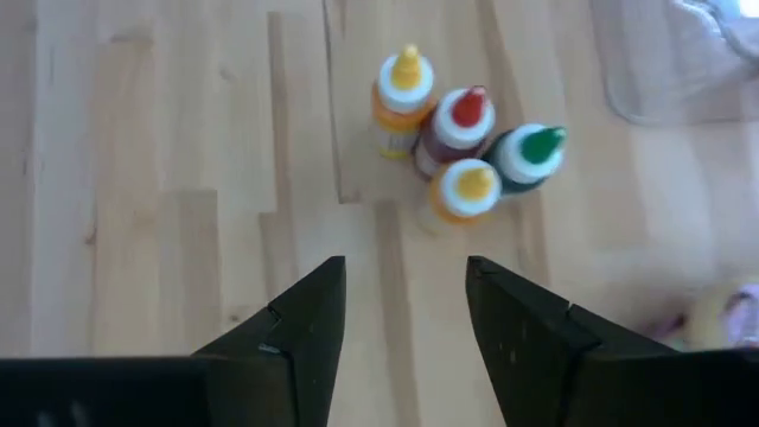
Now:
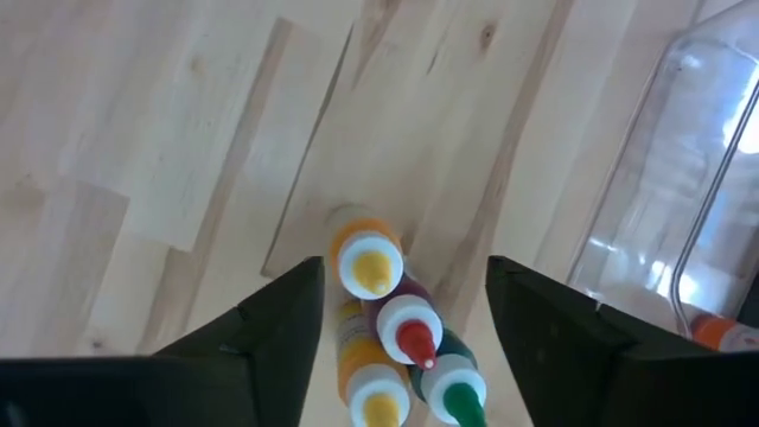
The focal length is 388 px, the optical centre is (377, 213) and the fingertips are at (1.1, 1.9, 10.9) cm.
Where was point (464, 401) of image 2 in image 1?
[543, 141]
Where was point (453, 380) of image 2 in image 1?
[527, 131]
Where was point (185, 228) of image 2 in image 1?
[265, 194]
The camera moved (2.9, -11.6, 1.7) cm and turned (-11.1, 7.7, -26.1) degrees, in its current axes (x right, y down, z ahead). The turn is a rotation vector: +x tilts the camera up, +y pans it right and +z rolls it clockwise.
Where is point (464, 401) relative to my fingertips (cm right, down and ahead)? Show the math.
In image 1: (543, 141)
Lens distortion: small
Without the rotation = (543, 141) rotated by (11.1, -7.7, 26.1) degrees = (521, 138)
Shift in y = 138 − 401 = -263 px
Pixels from centre = 138 − 213 = -75 px
Depth = (focal length × move down − pixels from centre × move ahead) / shift = (388 × (-11.6) − (-75) × 1.7) / (-263) = (-4500.8 − (-127.5)) / (-263) = -4373.3 / (-263) = 16.6 cm
Right of the camera = (x − centre x) × depth / focal length = (464 − 377) × 16.6 / 388 = 3.7 cm
Down from the camera = (y − centre y) × depth / focal length = (401 − 213) × 16.6 / 388 = 8.0 cm
From the fingertips = (right, down, depth) − fingertips = (3.7, 8.0, 16.6) − (1.1, 1.9, 10.9) = (2.6, 6.1, 5.7) cm
Between the fingers? no
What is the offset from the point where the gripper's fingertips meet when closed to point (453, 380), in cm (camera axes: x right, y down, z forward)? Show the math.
In image 1: (527, 131)
Lens distortion: small
Without the rotation = (527, 131) rotated by (11.1, -7.7, 26.1) degrees = (513, 121)
Shift in y = 121 − 380 = -259 px
Pixels from centre = 121 − 213 = -92 px
Depth = (focal length × move down − pixels from centre × move ahead) / shift = (388 × (-11.6) − (-92) × 1.7) / (-259) = (-4500.8 − (-156.4)) / (-259) = -4344.4 / (-259) = 16.8 cm
Right of the camera = (x − centre x) × depth / focal length = (453 − 377) × 16.8 / 388 = 3.3 cm
Down from the camera = (y − centre y) × depth / focal length = (380 − 213) × 16.8 / 388 = 7.2 cm
From the fingertips = (right, down, depth) − fingertips = (3.3, 7.2, 16.8) − (1.1, 1.9, 10.9) = (2.2, 5.3, 5.9) cm
Between the fingers? no
